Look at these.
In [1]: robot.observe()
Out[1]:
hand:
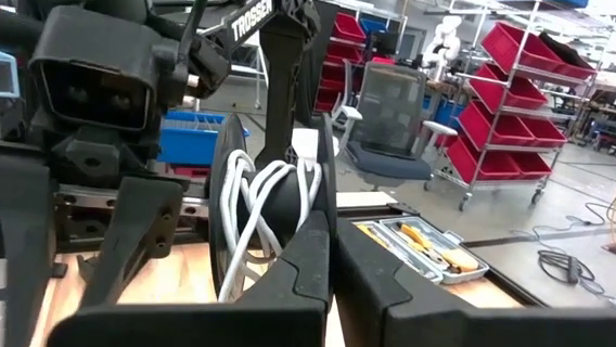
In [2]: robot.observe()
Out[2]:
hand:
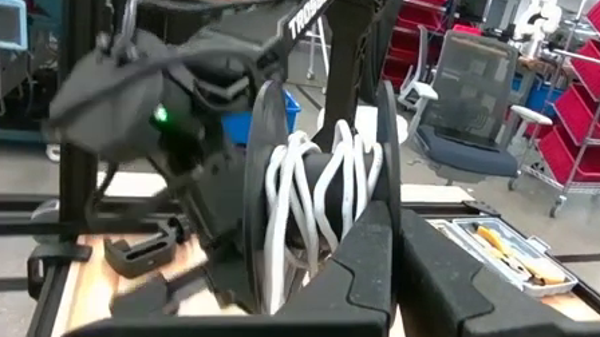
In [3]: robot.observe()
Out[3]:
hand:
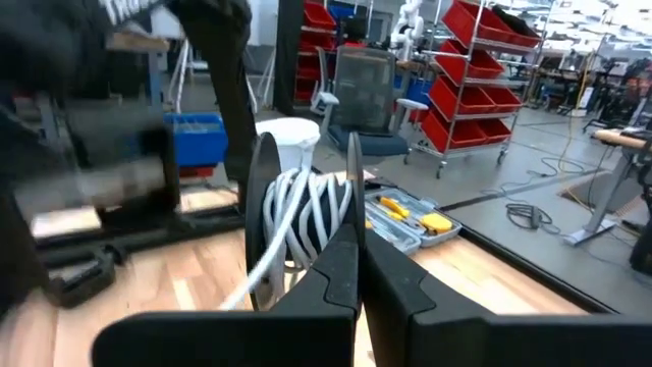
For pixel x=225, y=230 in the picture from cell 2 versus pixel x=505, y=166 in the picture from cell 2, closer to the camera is pixel x=225, y=230 in the picture from cell 2.
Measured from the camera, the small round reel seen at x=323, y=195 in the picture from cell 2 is 11.6 cm away.
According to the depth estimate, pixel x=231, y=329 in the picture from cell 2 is 3.5 cm from the camera.
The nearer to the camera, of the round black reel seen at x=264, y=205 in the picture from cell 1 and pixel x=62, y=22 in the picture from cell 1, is the round black reel seen at x=264, y=205 in the picture from cell 1.
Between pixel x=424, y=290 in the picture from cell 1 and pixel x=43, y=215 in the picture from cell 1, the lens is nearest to pixel x=424, y=290 in the picture from cell 1.
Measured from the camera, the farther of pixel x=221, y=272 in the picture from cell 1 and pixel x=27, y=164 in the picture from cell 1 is pixel x=27, y=164 in the picture from cell 1.
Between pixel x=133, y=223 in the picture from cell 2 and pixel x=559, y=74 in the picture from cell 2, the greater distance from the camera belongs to pixel x=559, y=74 in the picture from cell 2.
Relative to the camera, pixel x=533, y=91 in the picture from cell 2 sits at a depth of 330.3 cm.
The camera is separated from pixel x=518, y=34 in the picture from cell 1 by 286.8 cm.
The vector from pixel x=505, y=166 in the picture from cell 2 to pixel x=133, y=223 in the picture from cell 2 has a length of 200.3 cm.
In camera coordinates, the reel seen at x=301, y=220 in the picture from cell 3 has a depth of 11.7 cm.
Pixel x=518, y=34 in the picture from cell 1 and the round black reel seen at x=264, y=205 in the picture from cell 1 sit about 343.2 cm from each other.
